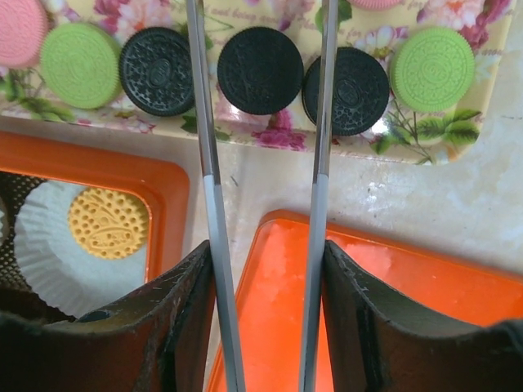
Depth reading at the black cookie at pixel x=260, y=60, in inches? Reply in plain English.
The photo places the black cookie at pixel x=260, y=60 at a depth of 7.3 inches.

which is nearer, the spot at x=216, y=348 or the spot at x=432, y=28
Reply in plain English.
From the camera's viewpoint, the closer of the spot at x=216, y=348 and the spot at x=432, y=28 is the spot at x=432, y=28.

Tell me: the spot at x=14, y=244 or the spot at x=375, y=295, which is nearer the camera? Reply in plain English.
Looking at the spot at x=14, y=244 and the spot at x=375, y=295, what sits nearer the lens is the spot at x=375, y=295.

